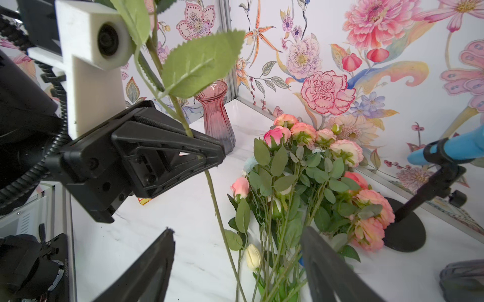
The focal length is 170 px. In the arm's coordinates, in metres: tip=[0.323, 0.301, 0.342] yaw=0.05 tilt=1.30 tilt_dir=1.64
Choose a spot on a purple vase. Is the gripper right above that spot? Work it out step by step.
Purple vase: pixel (219, 130)
Where the gripper would land: below the image
Offset right in the image ~ -0.077 m
Offset up in the image ~ 0.380 m
Image right, in the arm's axes = (cos(yaw), sin(yaw)) = (cos(0.05), sin(0.05)) = (0.999, 0.050)
Image up, in the arm's axes = (-sin(yaw), cos(yaw)) = (-0.050, 0.999)
Move = offset right * image right + offset up * image up = -0.077 * (0.999, 0.050) + 0.380 * (-0.050, 0.999) = (-0.096, 0.376) m
Target = tip + move = (0.323, 0.301) + (-0.096, 0.376) = (0.227, 0.677) m
Distance to move = sqrt((-0.096)**2 + 0.376**2) = 0.388 m
Lined up (within 0.02 m)? 0.388 >= 0.02, so no
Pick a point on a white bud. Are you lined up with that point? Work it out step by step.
White bud: pixel (252, 253)
Where the gripper would land: below the image
Offset right in the image ~ 0.004 m
Offset up in the image ~ 0.084 m
Image right, in the arm's axes = (cos(yaw), sin(yaw)) = (cos(0.05), sin(0.05)) = (0.999, 0.050)
Image up, in the arm's axes = (-sin(yaw), cos(yaw)) = (-0.050, 0.999)
Move = offset right * image right + offset up * image up = 0.004 * (0.999, 0.050) + 0.084 * (-0.050, 0.999) = (0.000, 0.084) m
Target = tip + move = (0.323, 0.301) + (0.000, 0.084) = (0.323, 0.385) m
Distance to move = sqrt(0.000**2 + 0.084**2) = 0.084 m
Lined up (within 0.02 m)? 0.084 >= 0.02, so no
